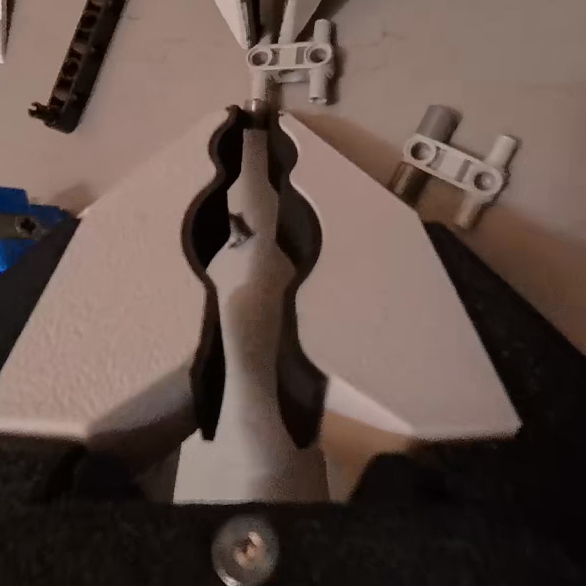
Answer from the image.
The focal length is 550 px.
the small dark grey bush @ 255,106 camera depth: 144 mm
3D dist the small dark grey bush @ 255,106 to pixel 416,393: 98 mm
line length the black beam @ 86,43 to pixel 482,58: 115 mm
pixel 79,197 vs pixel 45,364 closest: Pixel 45,364
